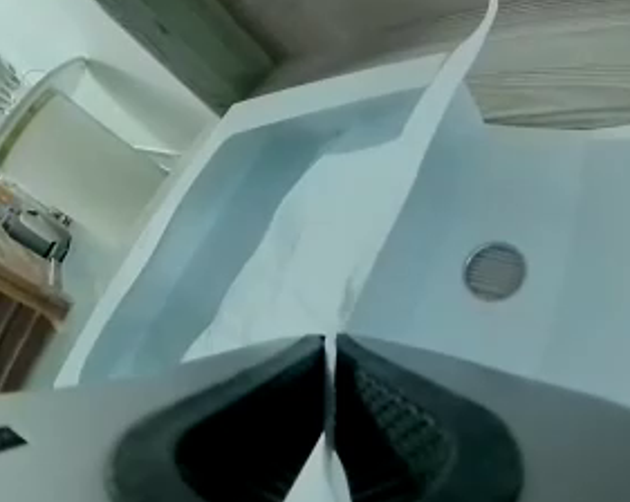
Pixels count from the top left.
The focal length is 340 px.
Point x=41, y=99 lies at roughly 27 inches from the camera.
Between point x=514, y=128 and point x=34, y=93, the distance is 40 inches.
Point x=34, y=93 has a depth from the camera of 26 inches.
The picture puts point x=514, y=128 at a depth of 6 inches.
